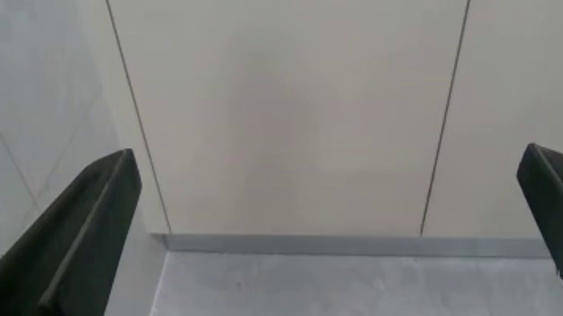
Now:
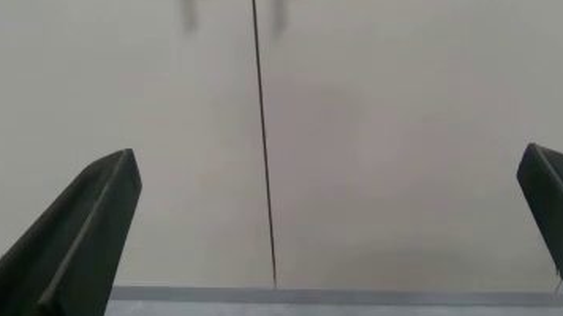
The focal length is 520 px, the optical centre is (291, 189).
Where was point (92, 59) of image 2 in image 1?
[320, 11]
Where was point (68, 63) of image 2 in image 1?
[297, 15]
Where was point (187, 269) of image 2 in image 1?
[344, 215]
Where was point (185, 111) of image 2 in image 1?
[389, 59]
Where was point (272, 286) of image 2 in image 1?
[417, 231]
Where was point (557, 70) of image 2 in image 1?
out of view
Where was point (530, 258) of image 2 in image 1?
out of view
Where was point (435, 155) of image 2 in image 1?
out of view
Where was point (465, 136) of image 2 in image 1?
out of view
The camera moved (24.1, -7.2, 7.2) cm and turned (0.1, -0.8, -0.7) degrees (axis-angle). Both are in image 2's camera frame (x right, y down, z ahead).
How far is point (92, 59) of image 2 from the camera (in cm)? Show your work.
In image 1: (320, 11)
Lens distortion: small
Corrected for the turn = (320, 11) rotated by (-0.1, 0.8, 0.7) degrees = (329, 12)
Shift in x = 329 - 92 = 237 px
Pixels from centre = 329 - 291 = 38 px
Depth = (focal length × move right - pixels from centre × move ahead) / shift = (520 × 24.1 - 38 × 7.2) / 237 = (12532 - 273.6) / 237 = 12258.4 / 237 = 51.7 cm
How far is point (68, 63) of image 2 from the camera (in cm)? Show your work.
In image 1: (297, 15)
Lens distortion: small
Corrected for the turn = (297, 15) rotated by (-0.1, 0.8, 0.7) degrees = (306, 16)
Shift in x = 306 - 68 = 238 px
Pixels from centre = 306 - 291 = 15 px
Depth = (focal length × move right - pixels from centre × move ahead) / shift = (520 × 24.1 - 15 × 7.2) / 238 = (12532 - 108) / 238 = 12424 / 238 = 52.2 cm
